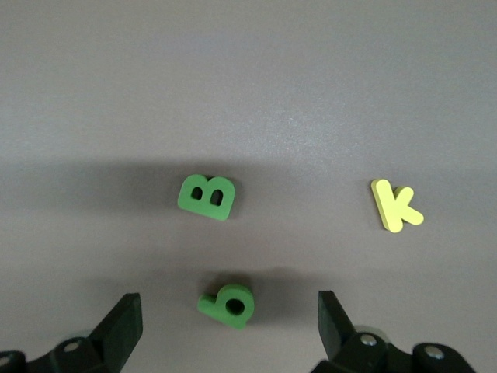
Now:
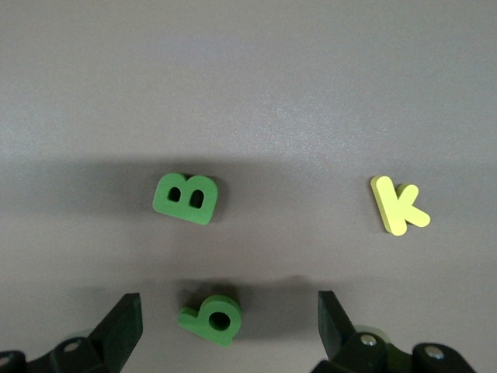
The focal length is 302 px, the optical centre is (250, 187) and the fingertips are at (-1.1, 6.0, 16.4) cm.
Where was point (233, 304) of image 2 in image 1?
[247, 291]
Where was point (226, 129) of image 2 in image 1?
[243, 136]
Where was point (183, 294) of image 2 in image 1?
[202, 282]
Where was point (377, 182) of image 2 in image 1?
[376, 184]
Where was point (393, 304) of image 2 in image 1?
[390, 295]
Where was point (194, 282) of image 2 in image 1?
[212, 271]
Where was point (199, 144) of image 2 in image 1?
[219, 148]
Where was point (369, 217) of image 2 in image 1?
[369, 215]
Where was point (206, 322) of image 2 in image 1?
[223, 307]
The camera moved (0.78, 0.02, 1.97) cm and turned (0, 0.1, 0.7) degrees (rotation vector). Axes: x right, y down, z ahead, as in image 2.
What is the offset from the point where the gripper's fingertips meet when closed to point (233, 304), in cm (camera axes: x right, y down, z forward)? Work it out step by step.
Match in image 1: (247, 291)
Lens distortion: small
Corrected for the turn = (247, 291) rotated by (0, -0.1, -0.7) degrees = (248, 291)
Disparity in x = 248 - 233 = 15 px
Pixels from centre = 248 - 250 = -2 px
Depth = (focal length * move right - pixels from centre * move ahead) / disparity = (302 * 0.78 - (-2) * 1.97) / 15 = (235.56 - (-3.94)) / 15 = 239.5 / 15 = 16.0 cm
Right of the camera = (x - centre x) * depth / focal length = (233 - 250) * 16.0 / 302 = -0.9 cm
Down from the camera = (y - centre y) * depth / focal length = (304 - 187) * 16.0 / 302 = 6.2 cm
Offset = (right, down, depth) - fingertips = (-0.9, 6.2, 16.0) - (-1.1, 6.0, 16.4) = (0.2, 0.2, -0.4) cm
If I closed now, would that point be between the fingertips? yes
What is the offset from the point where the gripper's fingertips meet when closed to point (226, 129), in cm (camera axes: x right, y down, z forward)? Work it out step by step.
Match in image 1: (243, 136)
Lens distortion: small
Corrected for the turn = (243, 136) rotated by (0, -0.1, -0.7) degrees = (242, 136)
Disparity in x = 242 - 226 = 16 px
Pixels from centre = 242 - 250 = -8 px
Depth = (focal length * move right - pixels from centre * move ahead) / disparity = (302 * 0.78 - (-8) * 1.97) / 16 = (235.56 - (-15.76)) / 16 = 251.32 / 16 = 15.7 cm
Right of the camera = (x - centre x) * depth / focal length = (226 - 250) * 15.7 / 302 = -1.2 cm
Down from the camera = (y - centre y) * depth / focal length = (129 - 187) * 15.7 / 302 = -3.0 cm
Offset = (right, down, depth) - fingertips = (-1.2, -3.0, 15.7) - (-1.1, 6.0, 16.4) = (-0.1, -9.0, -0.7) cm
If I closed now, would that point be between the fingertips? no
